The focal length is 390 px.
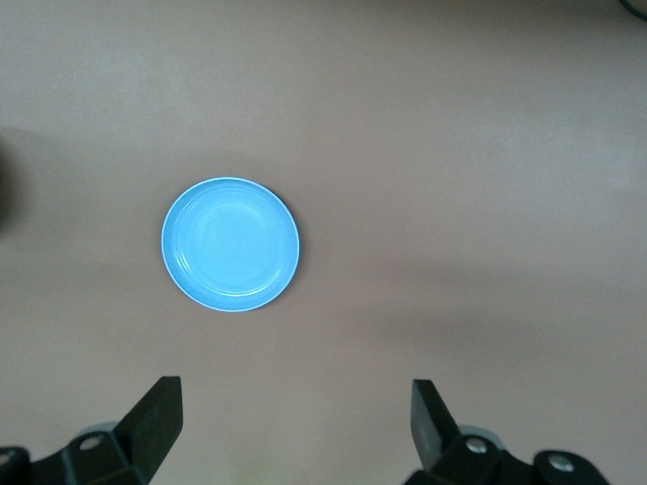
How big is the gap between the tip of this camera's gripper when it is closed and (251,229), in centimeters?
42.5

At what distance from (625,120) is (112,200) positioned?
0.751 m

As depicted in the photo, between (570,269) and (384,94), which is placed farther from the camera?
(570,269)

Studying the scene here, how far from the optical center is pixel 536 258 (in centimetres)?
59.0

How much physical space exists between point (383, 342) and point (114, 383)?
433 mm

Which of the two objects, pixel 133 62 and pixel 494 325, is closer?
pixel 133 62

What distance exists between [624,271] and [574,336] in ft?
0.408

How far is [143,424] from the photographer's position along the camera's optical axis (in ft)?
0.385

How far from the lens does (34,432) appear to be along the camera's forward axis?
63.2cm

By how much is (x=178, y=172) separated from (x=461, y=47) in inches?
17.17

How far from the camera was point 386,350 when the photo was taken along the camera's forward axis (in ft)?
2.009

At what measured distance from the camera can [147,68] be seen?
0.538m

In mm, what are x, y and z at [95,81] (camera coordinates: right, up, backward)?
(-321, 227, -540)

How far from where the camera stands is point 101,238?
1.900 ft

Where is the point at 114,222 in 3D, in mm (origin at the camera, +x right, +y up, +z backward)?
(-312, 32, -575)

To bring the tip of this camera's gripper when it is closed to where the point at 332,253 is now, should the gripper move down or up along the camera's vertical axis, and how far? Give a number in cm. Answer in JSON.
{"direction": "up", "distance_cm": 4.6}

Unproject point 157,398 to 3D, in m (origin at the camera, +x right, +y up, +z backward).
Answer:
(-0.056, -0.052, -0.130)

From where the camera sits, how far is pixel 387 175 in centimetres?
56.8

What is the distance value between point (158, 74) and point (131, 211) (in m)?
0.199

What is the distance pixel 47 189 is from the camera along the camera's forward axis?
565mm

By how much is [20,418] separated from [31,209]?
344 millimetres

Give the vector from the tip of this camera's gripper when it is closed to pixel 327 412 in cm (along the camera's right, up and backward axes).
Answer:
(1.2, -21.3, -46.7)

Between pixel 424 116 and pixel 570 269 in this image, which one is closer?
pixel 424 116

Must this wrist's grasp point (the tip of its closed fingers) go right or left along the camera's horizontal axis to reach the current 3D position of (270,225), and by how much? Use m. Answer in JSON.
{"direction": "left", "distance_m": 0.070}

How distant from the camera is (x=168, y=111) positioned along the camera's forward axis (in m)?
0.549
